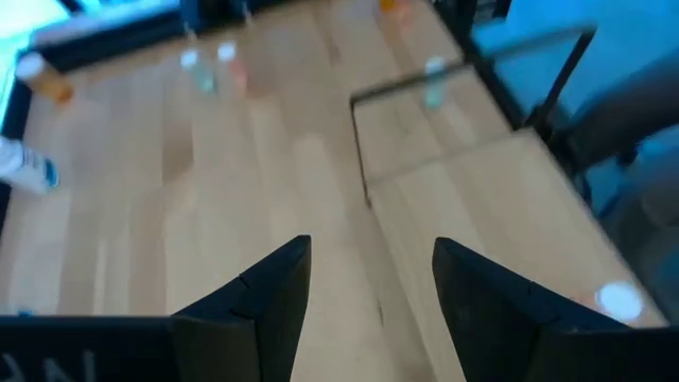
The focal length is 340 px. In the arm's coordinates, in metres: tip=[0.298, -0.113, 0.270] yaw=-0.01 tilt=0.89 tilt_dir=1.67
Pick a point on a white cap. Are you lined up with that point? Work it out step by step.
White cap: pixel (619, 297)
Spot straight below the gripper: (389, 351)
Gap right in the image ≈ 0.168 m
Gap up in the image ≈ 0.021 m
Image right, in the arm's axes = (cos(yaw), sin(yaw)) = (cos(-0.01), sin(-0.01)) = (1.000, -0.010)
Image up, in the arm's axes = (-sin(yaw), cos(yaw)) = (0.010, 1.000)
Move = gap right × image right + gap up × image up = 0.168 × (1.000, -0.010) + 0.021 × (0.010, 1.000) = (0.168, 0.019) m
New position = tip + move = (0.298, -0.113) + (0.168, 0.019) = (0.466, -0.094) m
Length of the move = √(0.168² + 0.019²) = 0.169 m
Lined up (within 0.02 m)? 0.169 ≥ 0.02, so no
